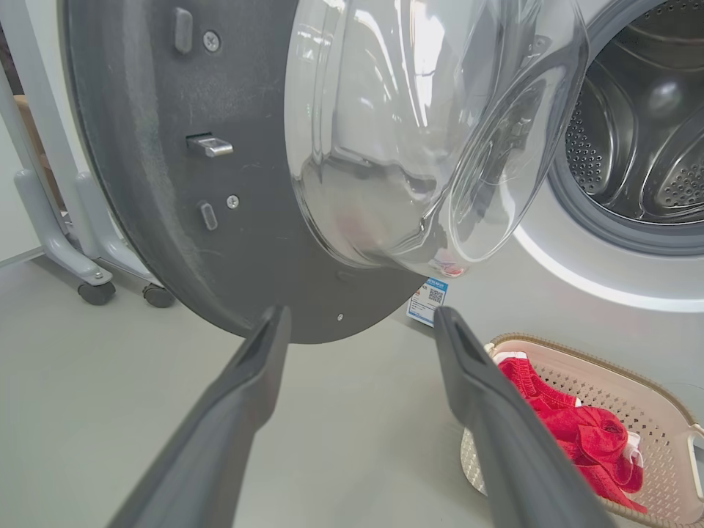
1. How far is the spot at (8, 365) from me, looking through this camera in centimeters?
about 58.1 cm
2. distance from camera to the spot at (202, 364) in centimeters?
about 61.7 cm
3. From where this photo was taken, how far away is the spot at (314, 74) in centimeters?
about 18.8 cm
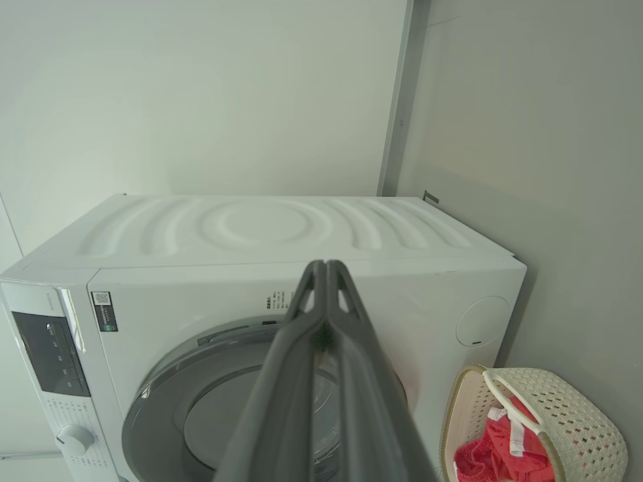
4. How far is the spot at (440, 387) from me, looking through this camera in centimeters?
about 50.6 cm
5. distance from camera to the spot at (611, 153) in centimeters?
about 35.3 cm
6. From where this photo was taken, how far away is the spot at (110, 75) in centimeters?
about 59.5 cm
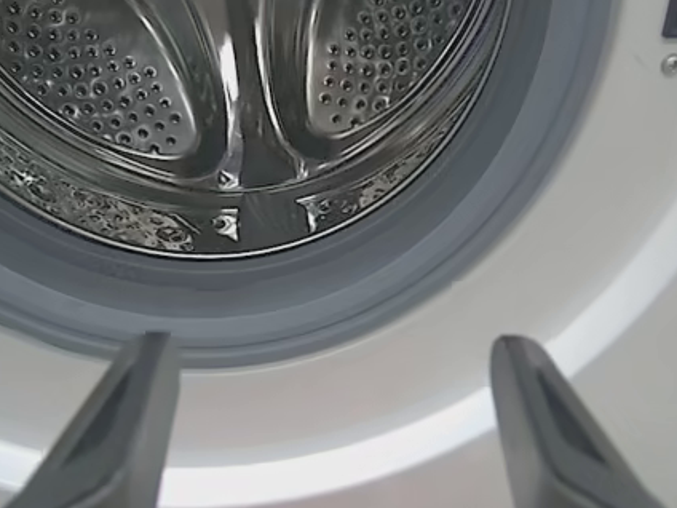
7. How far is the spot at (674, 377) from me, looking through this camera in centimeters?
about 37.2 cm
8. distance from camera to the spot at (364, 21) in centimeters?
about 57.7 cm
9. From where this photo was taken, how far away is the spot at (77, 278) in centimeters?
about 35.1 cm
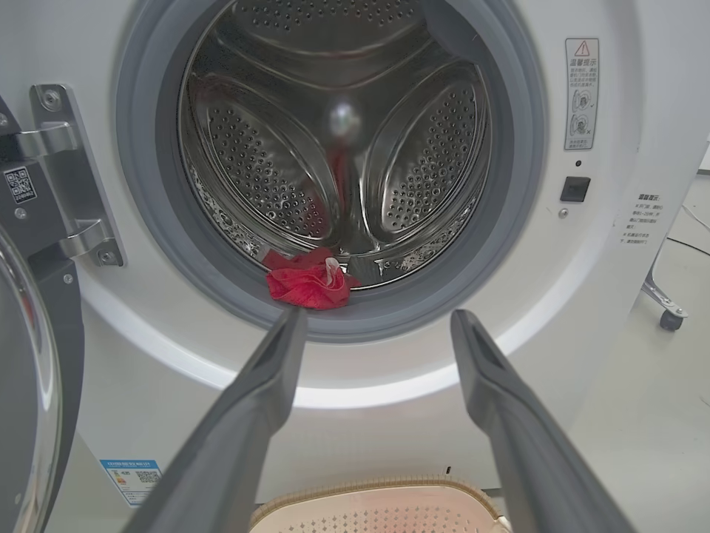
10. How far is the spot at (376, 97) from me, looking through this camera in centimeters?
about 51.9 cm
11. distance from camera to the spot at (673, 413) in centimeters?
about 62.9 cm
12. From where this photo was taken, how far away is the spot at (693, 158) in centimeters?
about 25.0 cm
